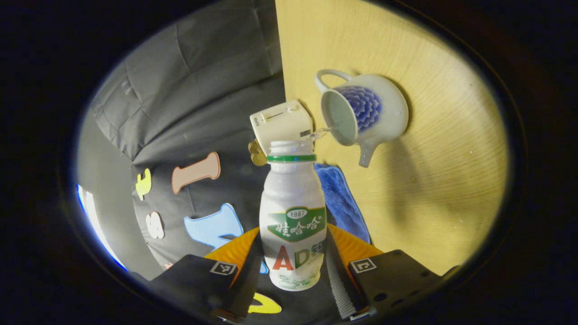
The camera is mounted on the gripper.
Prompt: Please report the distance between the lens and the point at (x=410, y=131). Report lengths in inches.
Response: 4.5 in.

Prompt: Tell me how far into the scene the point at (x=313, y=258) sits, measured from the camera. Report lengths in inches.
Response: 3.9 in.

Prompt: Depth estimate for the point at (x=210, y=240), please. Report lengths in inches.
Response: 18.8 in.

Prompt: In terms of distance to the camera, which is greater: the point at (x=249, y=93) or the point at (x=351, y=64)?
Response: The point at (x=249, y=93).

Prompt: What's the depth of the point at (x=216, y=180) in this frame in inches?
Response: 22.4 in.

